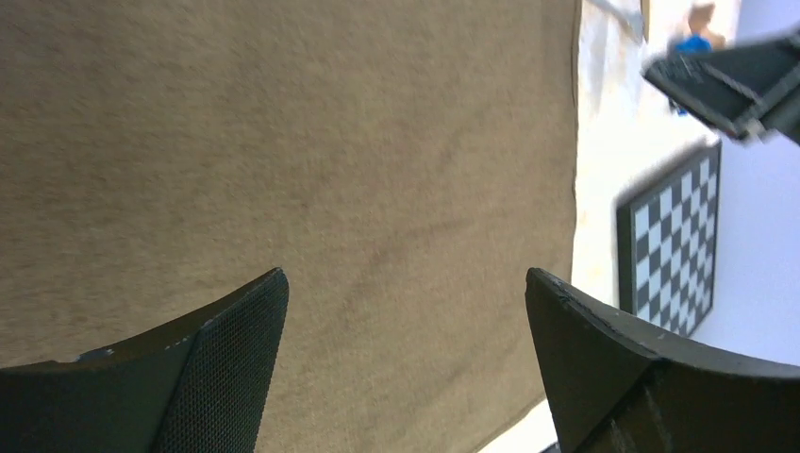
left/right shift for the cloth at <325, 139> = Left by 5.0cm
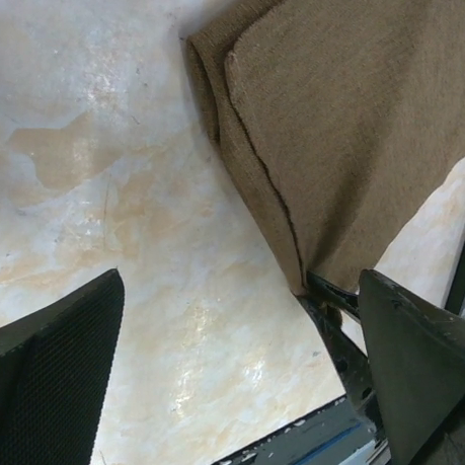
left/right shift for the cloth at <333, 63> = Right by 4.9cm
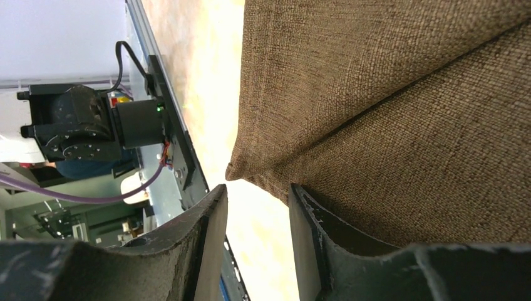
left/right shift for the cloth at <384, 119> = Right by 4.5cm
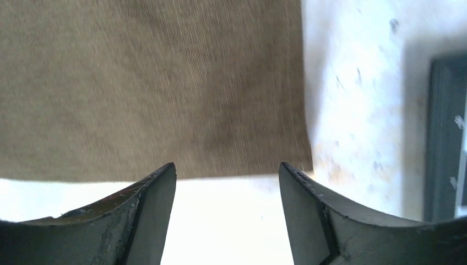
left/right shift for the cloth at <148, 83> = Left by 5.6cm
